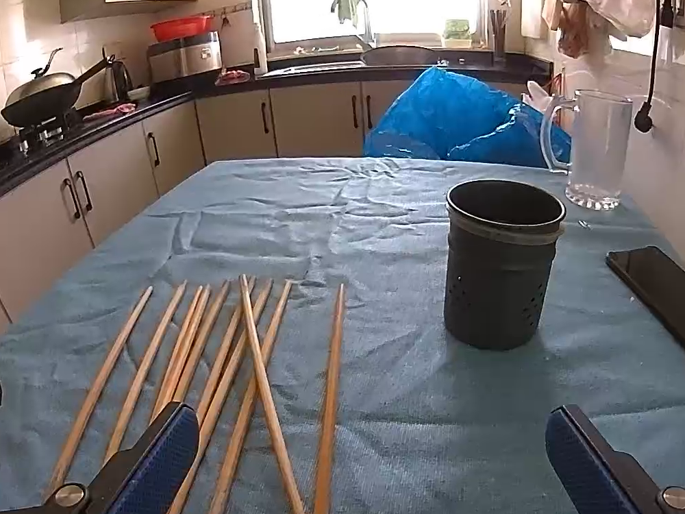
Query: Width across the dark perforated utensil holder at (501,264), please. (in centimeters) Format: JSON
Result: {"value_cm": 7}
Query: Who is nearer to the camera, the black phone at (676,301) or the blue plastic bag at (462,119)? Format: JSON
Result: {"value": "black phone"}
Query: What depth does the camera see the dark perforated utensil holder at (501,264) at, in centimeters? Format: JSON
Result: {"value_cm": 25}
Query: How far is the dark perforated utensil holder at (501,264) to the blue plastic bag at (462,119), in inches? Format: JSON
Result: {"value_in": 28}
